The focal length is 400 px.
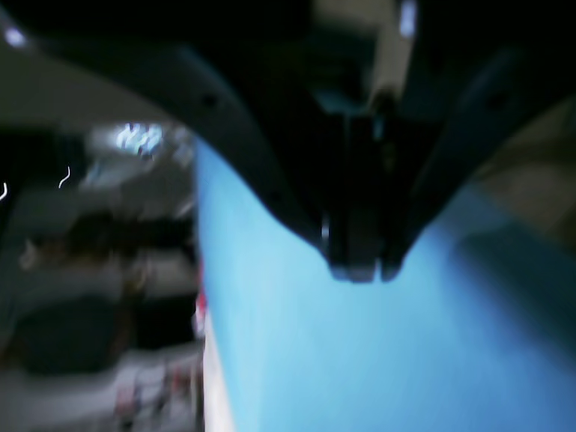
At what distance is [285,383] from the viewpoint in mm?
369

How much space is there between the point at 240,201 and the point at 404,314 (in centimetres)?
35.1

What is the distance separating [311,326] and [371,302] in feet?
0.33

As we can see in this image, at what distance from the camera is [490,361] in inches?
4.79

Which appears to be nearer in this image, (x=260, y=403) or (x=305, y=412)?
(x=305, y=412)

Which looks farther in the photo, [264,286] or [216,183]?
[216,183]

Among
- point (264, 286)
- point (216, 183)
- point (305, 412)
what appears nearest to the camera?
point (305, 412)

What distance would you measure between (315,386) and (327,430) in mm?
29

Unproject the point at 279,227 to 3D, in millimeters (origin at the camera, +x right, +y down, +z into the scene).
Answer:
(-7, 10, 342)

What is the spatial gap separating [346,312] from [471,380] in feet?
0.33

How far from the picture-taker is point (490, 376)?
0.12 m

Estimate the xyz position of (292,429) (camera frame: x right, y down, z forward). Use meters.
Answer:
(0.005, 0.191, 0.360)

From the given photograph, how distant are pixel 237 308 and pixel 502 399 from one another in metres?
0.49

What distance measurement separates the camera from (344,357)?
0.776ft

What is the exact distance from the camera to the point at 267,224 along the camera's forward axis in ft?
1.24

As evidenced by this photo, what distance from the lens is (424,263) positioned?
0.15 metres

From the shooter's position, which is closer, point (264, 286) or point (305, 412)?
point (305, 412)

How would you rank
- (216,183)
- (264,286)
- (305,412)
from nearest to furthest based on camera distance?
(305,412), (264,286), (216,183)

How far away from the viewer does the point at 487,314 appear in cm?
12.1

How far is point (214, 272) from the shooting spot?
792 mm

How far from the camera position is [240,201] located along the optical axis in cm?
48.7

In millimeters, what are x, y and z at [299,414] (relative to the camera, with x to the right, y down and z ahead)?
(10, 165, 332)
